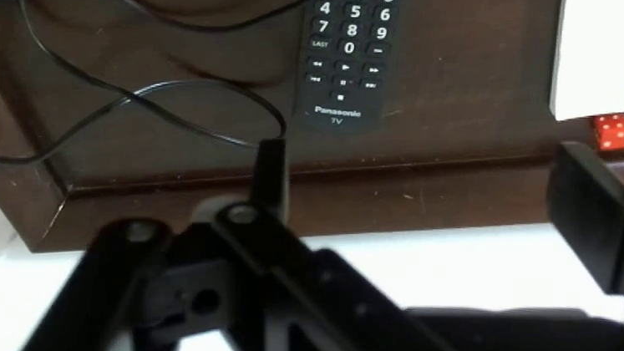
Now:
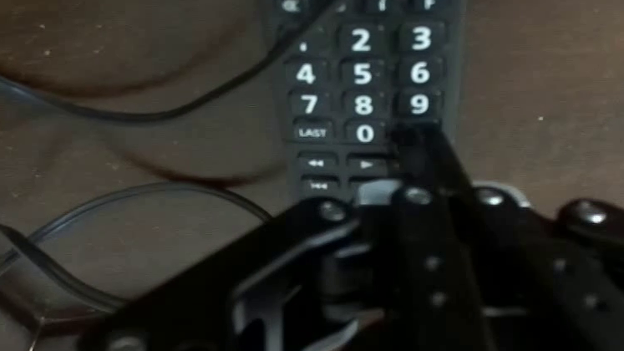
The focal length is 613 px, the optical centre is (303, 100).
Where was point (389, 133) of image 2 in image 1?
[362, 49]
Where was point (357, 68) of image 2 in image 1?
[354, 8]
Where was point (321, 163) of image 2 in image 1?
[320, 64]
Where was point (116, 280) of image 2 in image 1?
[140, 155]
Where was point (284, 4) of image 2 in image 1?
out of view
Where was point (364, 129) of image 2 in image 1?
[349, 45]
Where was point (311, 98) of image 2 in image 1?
[324, 22]
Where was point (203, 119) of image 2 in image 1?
[241, 38]
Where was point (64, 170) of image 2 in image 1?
[135, 64]
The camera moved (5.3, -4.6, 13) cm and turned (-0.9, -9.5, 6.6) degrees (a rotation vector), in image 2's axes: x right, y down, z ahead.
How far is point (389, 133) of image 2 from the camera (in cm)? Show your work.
Same point in image 1: (362, 49)
Lens distortion: small
With the camera's turn undone = (362, 49) rotated by (0.9, 9.5, -6.6) degrees = (460, 25)
Shift in y = 25 - 133 = -108 px
Pixels from centre = 25 - 100 = -75 px
Depth = (focal length × move down - pixels from centre × move ahead) / shift = (613 × (-4.6) - (-75) × 13) / (-108) = (-2819.8 - (-975)) / (-108) = -1844.8 / (-108) = 17.1 cm
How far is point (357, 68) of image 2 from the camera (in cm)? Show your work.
Same point in image 1: (354, 8)
Lens distortion: small
With the camera's turn undone = (354, 8) rotated by (0.9, 9.5, -6.6) degrees = (447, -16)
Shift in x = 447 - 357 = 90 px
Pixels from centre = 447 - 303 = 144 px
Depth = (focal length × move right - pixels from centre × move ahead) / shift = (613 × 5.3 - 144 × 13) / 90 = (3248.9 - 1872) / 90 = 1376.9 / 90 = 15.3 cm
